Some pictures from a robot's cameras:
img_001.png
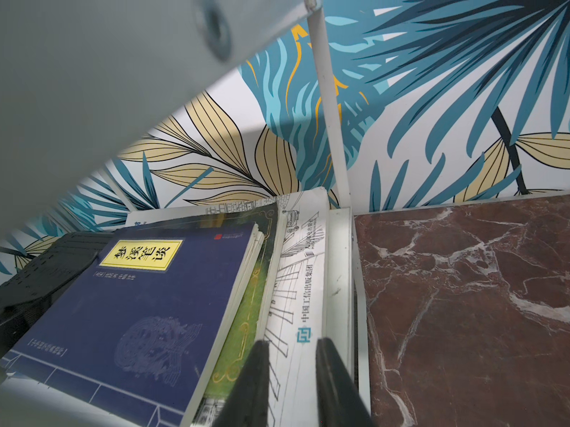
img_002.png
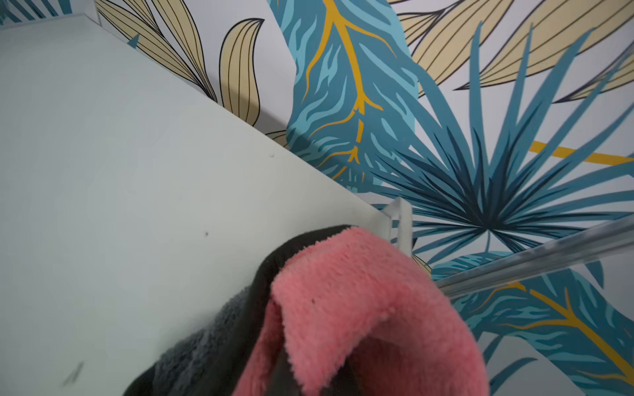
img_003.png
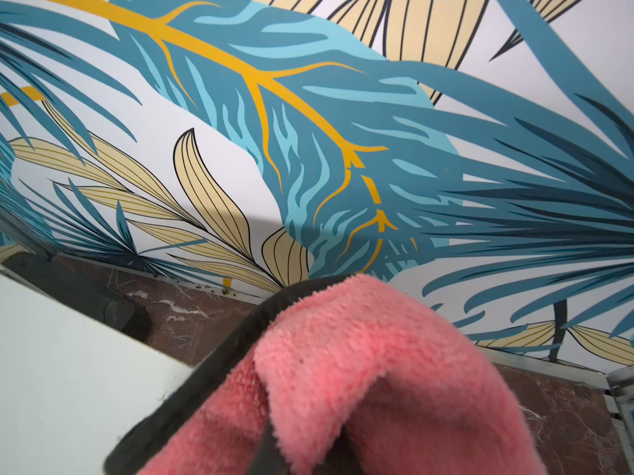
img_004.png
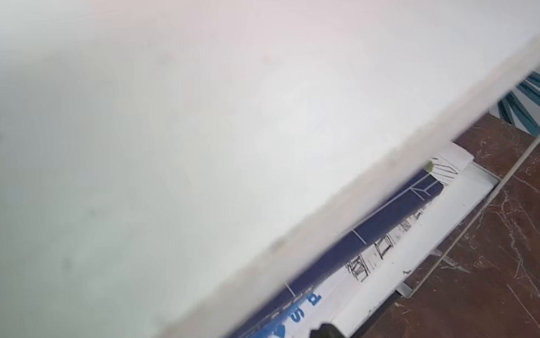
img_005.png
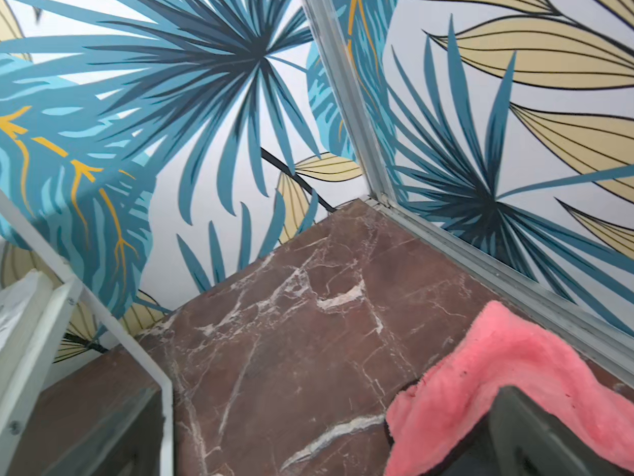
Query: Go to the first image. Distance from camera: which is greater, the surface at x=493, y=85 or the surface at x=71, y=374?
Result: The surface at x=493, y=85
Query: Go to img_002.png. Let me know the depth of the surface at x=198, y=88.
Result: 16.5 inches
